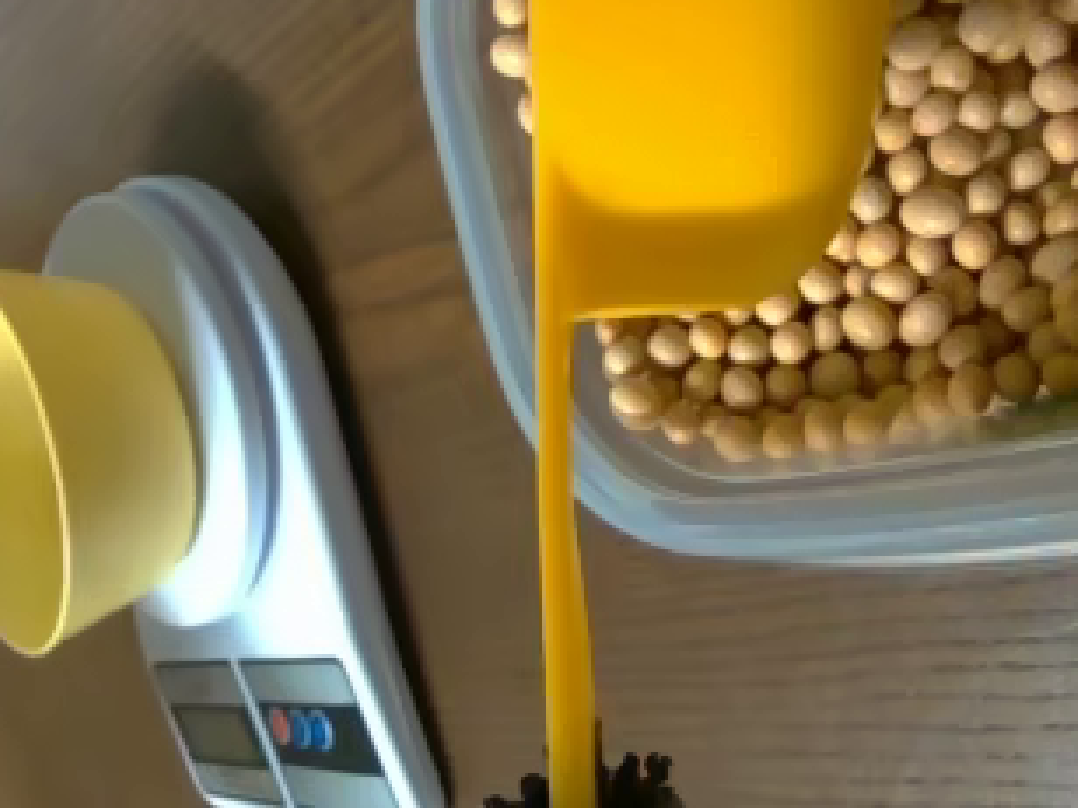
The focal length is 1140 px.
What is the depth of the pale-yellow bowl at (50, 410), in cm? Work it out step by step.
True size ≈ 10.0 cm
Edges: (27, 274), (86, 625)
Size in pixels = √((86 − 27)² + (625 − 274)²) = 356 px
Distance from the camera = focal length × true size / size in pixels = 1140 × 10.0 / 356 = 32.0 cm
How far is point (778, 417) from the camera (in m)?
0.162
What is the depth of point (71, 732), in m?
0.587
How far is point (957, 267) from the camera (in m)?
0.152
